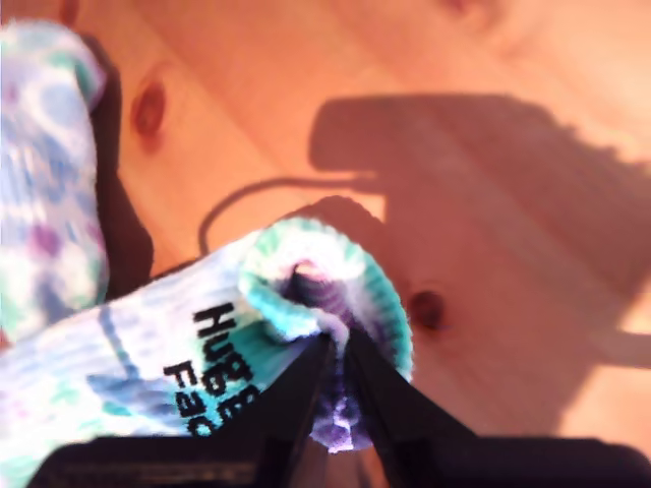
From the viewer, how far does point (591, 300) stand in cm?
16.6

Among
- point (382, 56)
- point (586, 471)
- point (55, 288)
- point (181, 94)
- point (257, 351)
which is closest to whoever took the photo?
point (586, 471)

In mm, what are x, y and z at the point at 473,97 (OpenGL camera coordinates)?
(54, 56, -177)

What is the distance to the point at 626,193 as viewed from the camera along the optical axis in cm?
16.4

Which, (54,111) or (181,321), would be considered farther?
(54,111)

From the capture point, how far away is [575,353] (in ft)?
0.547

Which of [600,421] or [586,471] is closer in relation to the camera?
[586,471]

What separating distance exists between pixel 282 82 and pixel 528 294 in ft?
0.424

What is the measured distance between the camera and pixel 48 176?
0.171 m

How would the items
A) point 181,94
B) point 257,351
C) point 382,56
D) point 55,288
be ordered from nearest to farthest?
1. point 257,351
2. point 55,288
3. point 382,56
4. point 181,94

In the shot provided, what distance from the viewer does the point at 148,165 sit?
210mm

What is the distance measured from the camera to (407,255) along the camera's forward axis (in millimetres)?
181

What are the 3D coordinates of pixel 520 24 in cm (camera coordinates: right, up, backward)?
(7.0, 8.2, -17.3)

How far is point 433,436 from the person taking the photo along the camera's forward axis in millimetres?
76

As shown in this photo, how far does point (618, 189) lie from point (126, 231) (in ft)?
0.658

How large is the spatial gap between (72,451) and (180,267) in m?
0.154

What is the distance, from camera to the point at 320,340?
0.393 ft

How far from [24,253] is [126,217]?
0.190ft

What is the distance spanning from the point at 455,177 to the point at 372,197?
3.3cm

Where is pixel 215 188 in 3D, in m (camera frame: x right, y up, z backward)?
(-0.051, 0.024, -0.201)

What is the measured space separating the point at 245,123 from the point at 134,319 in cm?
10.0

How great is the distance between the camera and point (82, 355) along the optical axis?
137 mm

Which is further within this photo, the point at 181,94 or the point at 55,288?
the point at 181,94
